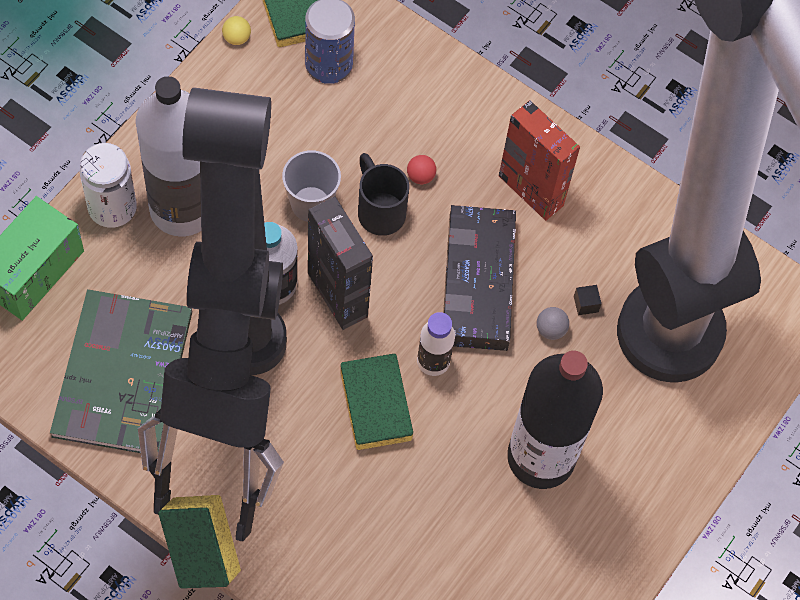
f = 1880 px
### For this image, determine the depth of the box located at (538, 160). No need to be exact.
8 ft

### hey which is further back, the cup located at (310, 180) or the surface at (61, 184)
the surface at (61, 184)

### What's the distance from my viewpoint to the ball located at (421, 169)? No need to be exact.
8 ft

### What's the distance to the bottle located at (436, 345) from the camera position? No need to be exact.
8 ft

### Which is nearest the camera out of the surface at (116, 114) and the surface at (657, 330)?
the surface at (657, 330)

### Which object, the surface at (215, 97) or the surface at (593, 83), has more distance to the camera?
the surface at (593, 83)

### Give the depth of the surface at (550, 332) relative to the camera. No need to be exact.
8 ft

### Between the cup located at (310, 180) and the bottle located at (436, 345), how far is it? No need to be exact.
1 ft

